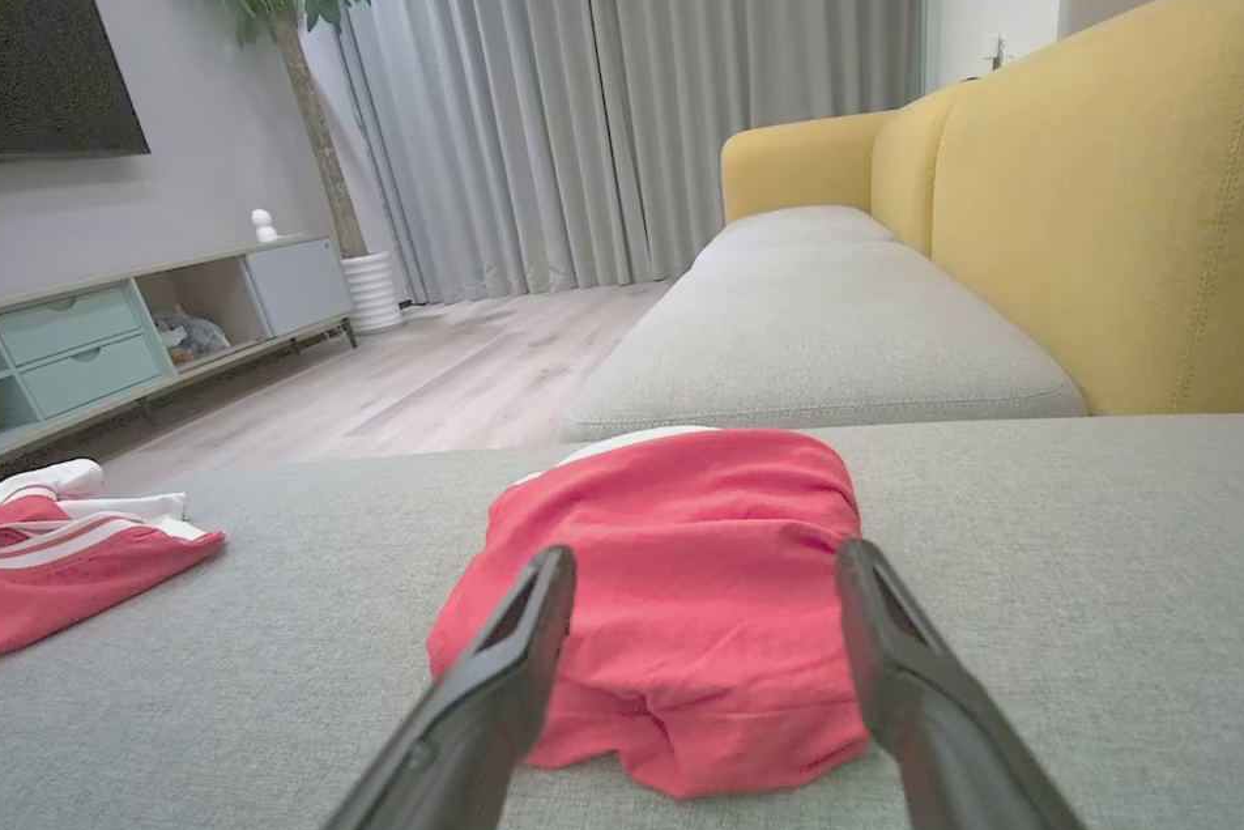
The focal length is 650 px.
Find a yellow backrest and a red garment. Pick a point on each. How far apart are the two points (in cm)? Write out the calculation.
Yellow backrest: at (1232, 177), depth ≈ 47.7 cm
Red garment: at (703, 520), depth ≈ 25.3 cm
Offset across the image ≈ 48.3 cm
Depth offset = 47.7 − 25.3 = 22.4 cm
Straight-line distance = √(offset across the image² + depth offset²) = √(48.3² + 22.4²) = 53.2 cm
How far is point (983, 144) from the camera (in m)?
1.075
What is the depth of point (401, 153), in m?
3.567
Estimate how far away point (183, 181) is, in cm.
249.2
